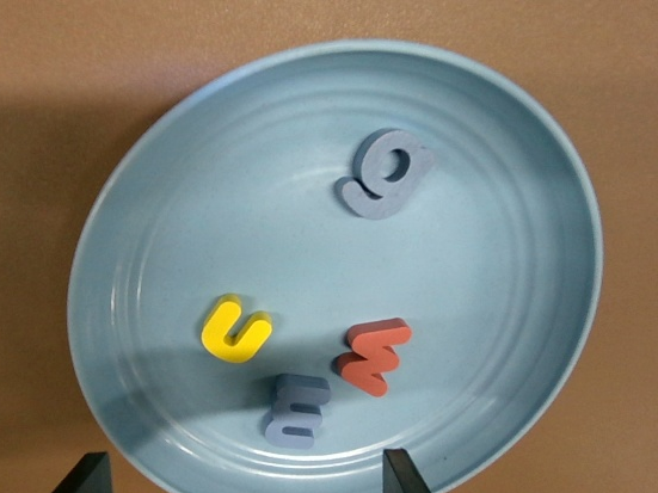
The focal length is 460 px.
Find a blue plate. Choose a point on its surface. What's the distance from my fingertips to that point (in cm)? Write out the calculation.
Where the fingertips would meet: pixel (247, 456), depth ≈ 16.4 cm
Blue plate: pixel (515, 310), depth ≈ 19.6 cm
Forward = object depth - fingertip depth = 19.6 - 16.4 = 3.2 cm
Right of the fingertips ≈ 11.2 cm
Down from the fingertips ≈ -5.0 cm
Straight-line distance = √(forward² + right² + down²) = √(3.2² + 11.2² + (-5.0)²) = 12.7 cm
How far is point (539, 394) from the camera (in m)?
0.196
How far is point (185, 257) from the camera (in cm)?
17.2
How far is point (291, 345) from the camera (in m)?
0.194
